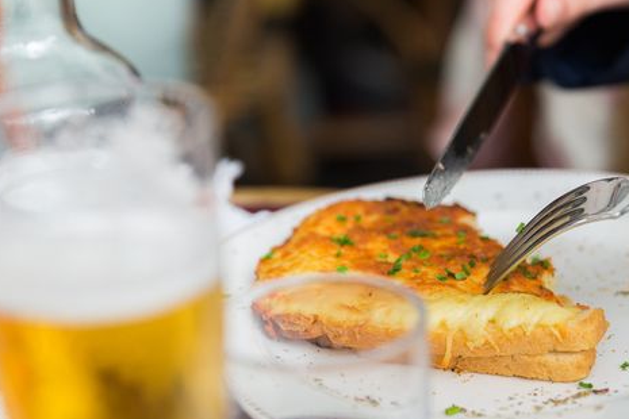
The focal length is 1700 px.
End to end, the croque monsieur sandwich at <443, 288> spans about 138 millimeters.
